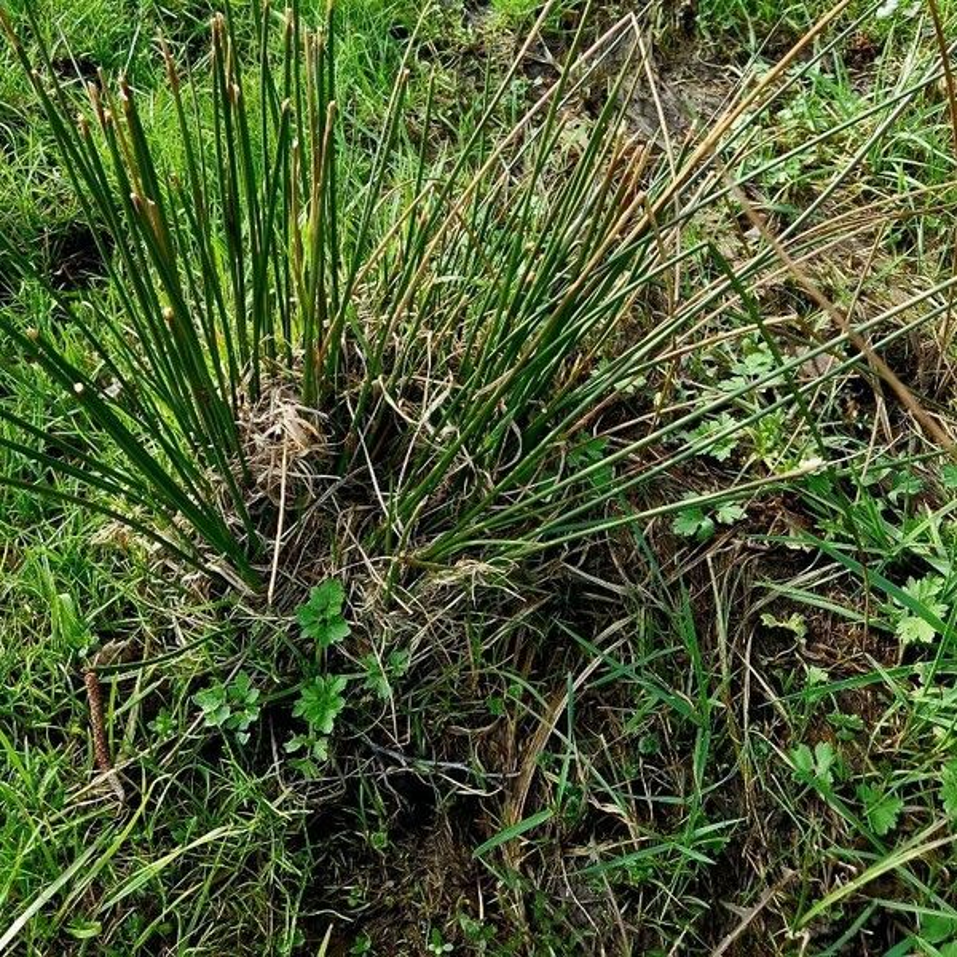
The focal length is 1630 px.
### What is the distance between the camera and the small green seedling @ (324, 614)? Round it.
85 cm, roughly.

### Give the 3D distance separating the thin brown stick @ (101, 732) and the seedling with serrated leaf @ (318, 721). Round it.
It comes to 11 cm.

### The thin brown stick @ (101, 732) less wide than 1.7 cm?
Yep.

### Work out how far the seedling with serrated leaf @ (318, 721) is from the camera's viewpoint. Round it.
Roughly 83 cm from the viewpoint.

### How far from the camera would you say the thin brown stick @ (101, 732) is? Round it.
84 cm.

